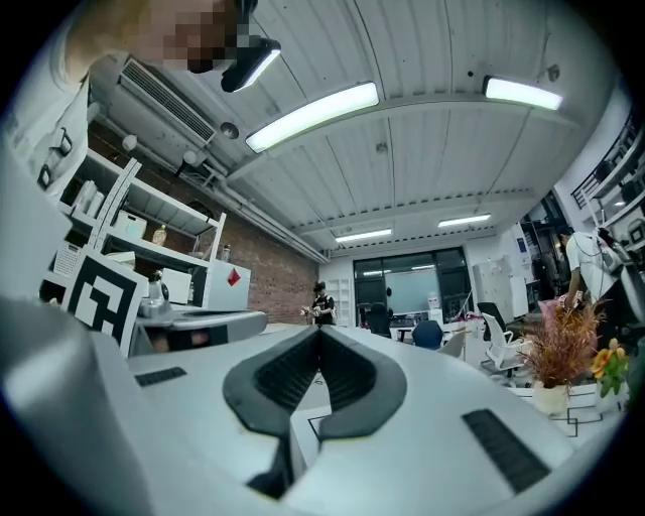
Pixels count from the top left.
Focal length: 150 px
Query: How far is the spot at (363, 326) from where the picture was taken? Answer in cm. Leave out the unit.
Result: 427.7
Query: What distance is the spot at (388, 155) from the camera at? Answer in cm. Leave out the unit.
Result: 170.0
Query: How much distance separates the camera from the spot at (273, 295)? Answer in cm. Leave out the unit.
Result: 293.7
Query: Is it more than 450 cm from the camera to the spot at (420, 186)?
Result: No.
